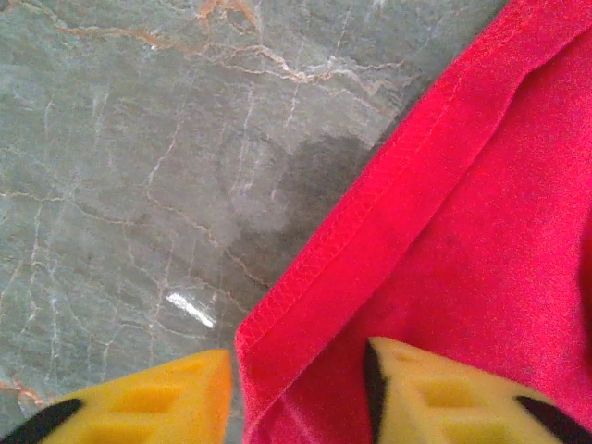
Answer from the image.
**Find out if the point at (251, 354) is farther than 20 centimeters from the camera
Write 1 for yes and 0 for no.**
0

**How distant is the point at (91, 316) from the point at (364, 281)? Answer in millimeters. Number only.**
93

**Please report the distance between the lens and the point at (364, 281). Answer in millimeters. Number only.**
105

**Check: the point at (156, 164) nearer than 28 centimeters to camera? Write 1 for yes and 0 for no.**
1

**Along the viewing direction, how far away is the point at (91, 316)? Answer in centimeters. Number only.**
12.4

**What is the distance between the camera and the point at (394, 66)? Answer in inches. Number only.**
4.2

